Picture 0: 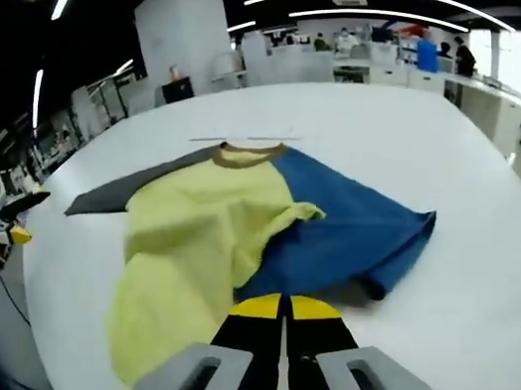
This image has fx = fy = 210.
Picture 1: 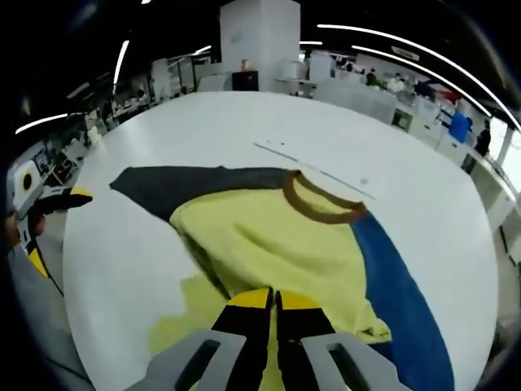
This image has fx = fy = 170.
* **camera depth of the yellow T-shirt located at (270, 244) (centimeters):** 19
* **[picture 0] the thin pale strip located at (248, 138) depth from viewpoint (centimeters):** 41
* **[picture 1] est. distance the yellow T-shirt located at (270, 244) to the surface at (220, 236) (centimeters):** 6
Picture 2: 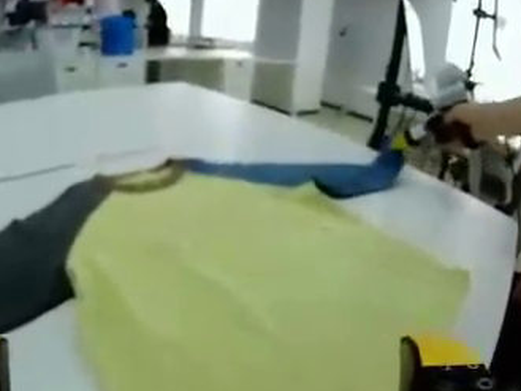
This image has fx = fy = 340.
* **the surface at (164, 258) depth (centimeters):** 30
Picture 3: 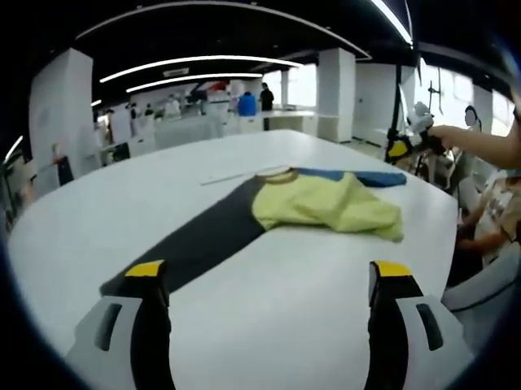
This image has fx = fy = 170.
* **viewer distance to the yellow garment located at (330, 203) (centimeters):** 32
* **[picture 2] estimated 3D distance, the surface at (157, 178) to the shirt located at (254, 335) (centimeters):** 28
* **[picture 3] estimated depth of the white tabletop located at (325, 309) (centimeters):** 17
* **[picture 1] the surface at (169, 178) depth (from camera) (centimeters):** 30
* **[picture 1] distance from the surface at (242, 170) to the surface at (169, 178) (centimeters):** 15
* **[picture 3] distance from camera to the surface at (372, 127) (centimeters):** 370
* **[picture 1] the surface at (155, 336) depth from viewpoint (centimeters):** 11
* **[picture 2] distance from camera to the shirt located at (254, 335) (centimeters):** 24
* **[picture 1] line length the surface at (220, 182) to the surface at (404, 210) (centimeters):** 32
